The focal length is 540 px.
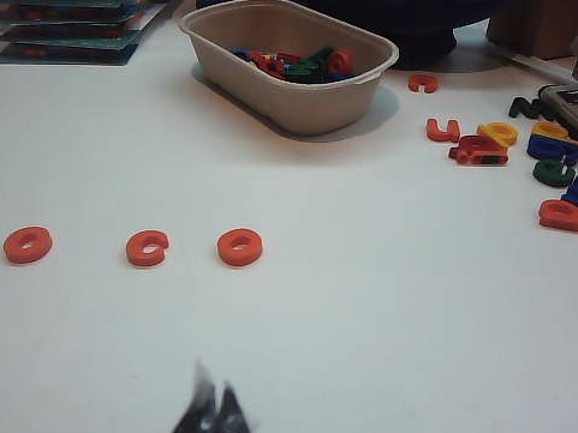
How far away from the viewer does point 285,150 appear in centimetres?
38.6

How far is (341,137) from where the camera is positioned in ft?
1.317

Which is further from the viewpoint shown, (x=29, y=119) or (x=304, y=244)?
(x=29, y=119)

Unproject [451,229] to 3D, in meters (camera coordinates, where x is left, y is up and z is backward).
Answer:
(-0.094, -0.007, -0.322)

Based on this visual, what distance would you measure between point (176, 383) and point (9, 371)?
75 millimetres

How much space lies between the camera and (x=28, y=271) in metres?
0.291

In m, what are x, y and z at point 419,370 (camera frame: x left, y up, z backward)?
(-0.057, -0.067, -0.248)

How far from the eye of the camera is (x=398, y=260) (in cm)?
30.2

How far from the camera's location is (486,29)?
0.569 m

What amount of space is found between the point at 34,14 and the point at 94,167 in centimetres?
24.3

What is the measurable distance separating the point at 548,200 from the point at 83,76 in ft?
1.274

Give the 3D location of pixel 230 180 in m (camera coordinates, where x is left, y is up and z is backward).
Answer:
(0.039, 0.024, -0.358)

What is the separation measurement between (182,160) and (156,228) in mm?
73

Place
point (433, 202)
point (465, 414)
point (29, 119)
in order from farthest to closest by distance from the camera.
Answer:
point (29, 119) → point (433, 202) → point (465, 414)

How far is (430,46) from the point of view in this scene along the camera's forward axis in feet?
1.565

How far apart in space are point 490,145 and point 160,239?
23.4 cm

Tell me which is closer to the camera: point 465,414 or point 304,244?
point 465,414

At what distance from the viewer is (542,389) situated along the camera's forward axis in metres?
0.241

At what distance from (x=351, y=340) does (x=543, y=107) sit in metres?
0.280

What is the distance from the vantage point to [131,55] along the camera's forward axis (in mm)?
516

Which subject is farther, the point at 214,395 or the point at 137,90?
the point at 137,90

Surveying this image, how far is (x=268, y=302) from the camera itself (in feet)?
0.908

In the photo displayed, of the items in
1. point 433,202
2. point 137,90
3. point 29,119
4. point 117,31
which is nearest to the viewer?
point 433,202
